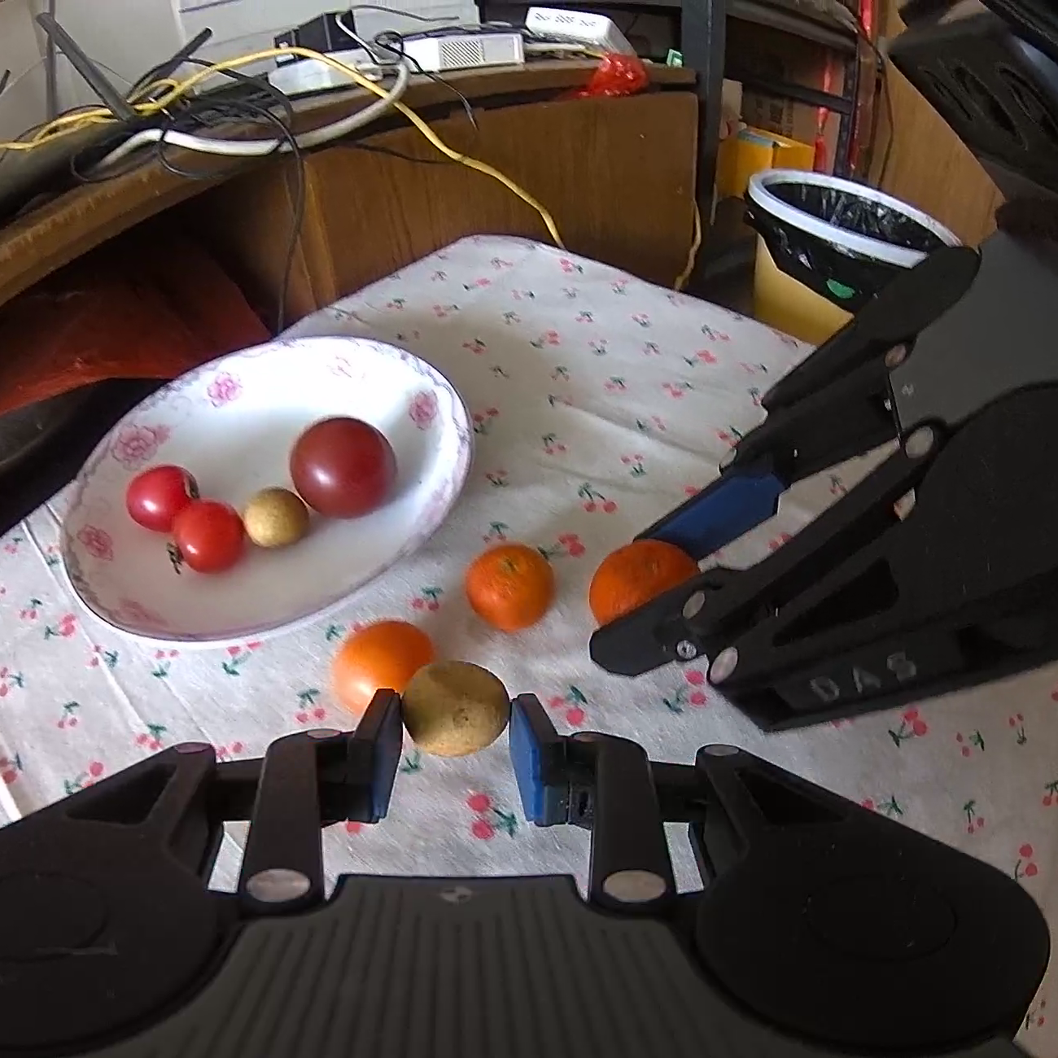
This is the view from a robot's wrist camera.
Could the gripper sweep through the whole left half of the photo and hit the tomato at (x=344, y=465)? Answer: yes
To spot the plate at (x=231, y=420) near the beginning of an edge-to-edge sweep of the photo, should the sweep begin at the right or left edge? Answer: left
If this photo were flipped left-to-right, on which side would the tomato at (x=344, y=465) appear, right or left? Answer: right
